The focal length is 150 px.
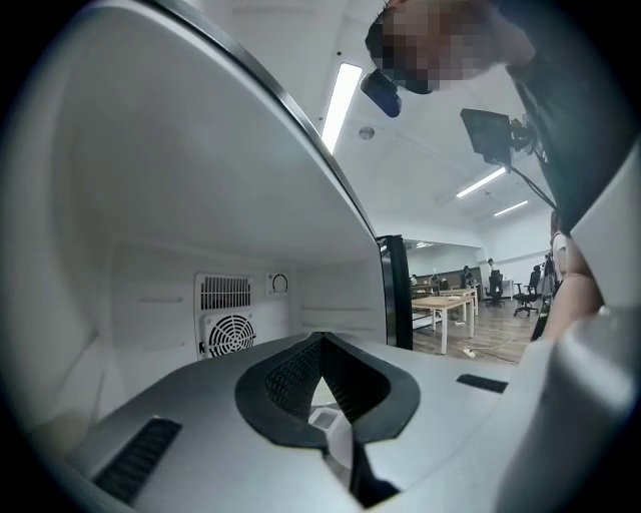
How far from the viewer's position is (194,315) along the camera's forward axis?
168 mm

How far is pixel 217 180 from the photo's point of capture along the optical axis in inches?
2.87

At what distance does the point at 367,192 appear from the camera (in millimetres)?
3148

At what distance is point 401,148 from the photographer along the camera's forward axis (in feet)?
7.258

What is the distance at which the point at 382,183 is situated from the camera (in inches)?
119.87

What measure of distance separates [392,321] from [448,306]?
227.9 centimetres

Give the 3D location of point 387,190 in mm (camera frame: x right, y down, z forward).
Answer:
(1555, -1644, 3208)

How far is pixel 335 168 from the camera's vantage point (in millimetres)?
102

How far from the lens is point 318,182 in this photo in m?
0.094

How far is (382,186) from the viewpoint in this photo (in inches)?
122.77

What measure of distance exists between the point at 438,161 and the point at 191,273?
3.945 meters

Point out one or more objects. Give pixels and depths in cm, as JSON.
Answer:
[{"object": "fan grille", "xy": [228, 330], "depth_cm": 20.2}]

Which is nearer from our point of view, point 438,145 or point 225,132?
point 225,132

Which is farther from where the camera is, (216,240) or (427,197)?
(427,197)

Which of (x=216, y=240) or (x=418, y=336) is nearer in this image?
(x=216, y=240)

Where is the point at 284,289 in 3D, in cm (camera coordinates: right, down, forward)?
(-8.2, 6.5, 34.0)

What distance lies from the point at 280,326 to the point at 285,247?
0.622 feet

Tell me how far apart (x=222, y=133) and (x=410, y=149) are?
3404mm
